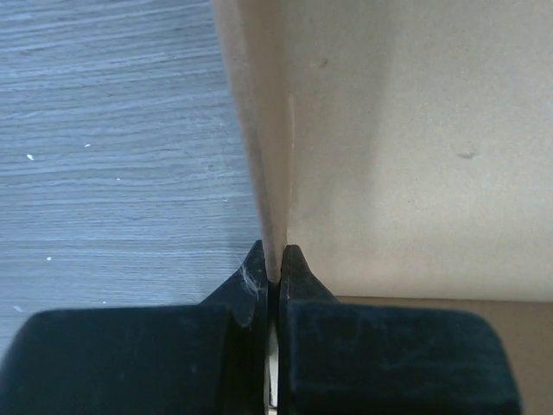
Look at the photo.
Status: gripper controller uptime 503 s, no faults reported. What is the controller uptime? 503 s
Let me check the distance from the paper box at 260,130 to pixel 286,179. Roughly 30 millimeters in a straight line.
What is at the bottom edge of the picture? It is a pair of dark gripper fingers.
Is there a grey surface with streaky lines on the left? Yes, there is.
I'd like the distance from the camera to pixel 453,99. Roughly 138 millimeters.
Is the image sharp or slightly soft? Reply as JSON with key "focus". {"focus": "slightly soft"}
Under 300 millimeters from the camera, pixel 286,179? Return a boolean. true
Give me the range from the camera to the paper box at 260,130. The paper box at 260,130 sits about 145 millimeters away.
